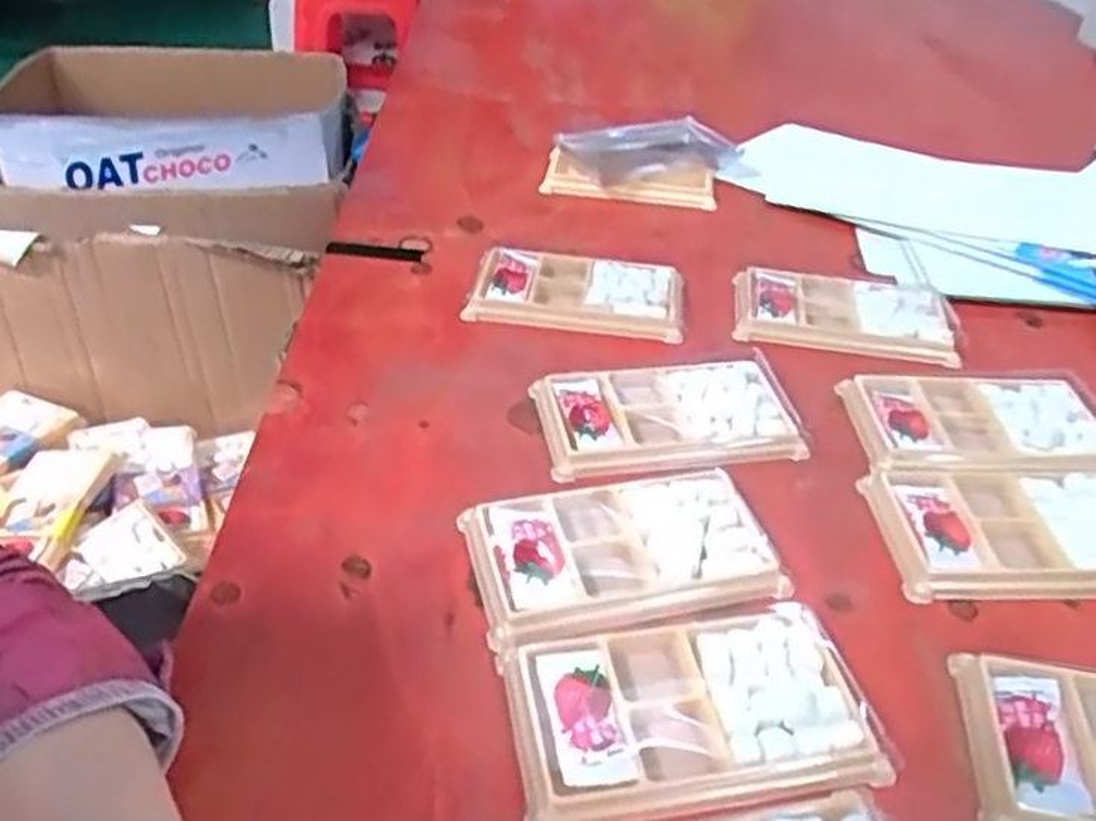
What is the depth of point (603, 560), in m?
0.400
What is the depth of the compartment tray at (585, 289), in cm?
58.7
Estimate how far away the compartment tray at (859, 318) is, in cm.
57.8
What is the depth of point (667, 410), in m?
0.482
